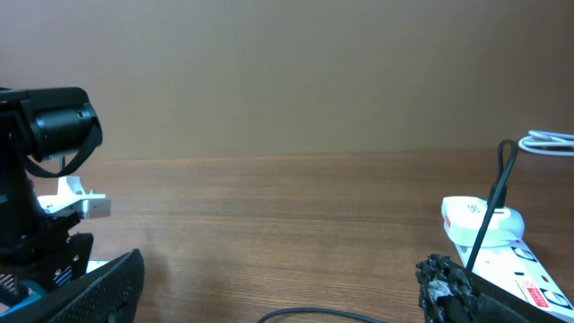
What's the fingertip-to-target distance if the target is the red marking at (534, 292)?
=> 28.0 centimeters.
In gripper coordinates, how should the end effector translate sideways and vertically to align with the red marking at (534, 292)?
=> 21.7 centimeters to the right, 13.7 centimeters down.
